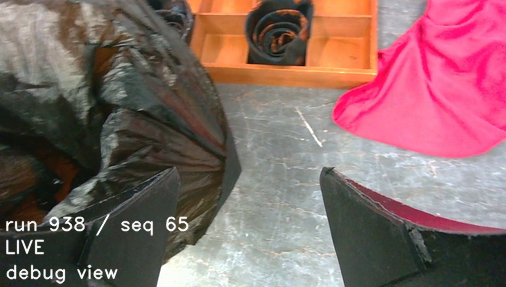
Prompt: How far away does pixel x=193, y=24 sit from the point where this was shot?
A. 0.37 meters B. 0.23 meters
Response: A

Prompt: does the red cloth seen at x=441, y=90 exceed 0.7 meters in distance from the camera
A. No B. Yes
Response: A

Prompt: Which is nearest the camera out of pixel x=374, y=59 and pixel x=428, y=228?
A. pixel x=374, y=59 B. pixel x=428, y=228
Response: B

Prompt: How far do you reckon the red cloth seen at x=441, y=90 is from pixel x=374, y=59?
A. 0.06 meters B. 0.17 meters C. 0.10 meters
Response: C

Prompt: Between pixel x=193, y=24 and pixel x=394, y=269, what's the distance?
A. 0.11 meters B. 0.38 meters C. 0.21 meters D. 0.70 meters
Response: B

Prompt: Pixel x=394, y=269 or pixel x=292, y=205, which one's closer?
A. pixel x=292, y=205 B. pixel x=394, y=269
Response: B

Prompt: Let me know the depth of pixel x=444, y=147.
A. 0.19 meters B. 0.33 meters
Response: B

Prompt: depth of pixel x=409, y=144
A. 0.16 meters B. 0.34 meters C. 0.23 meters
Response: B

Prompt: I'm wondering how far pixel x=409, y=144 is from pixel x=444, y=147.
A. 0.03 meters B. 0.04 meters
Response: B

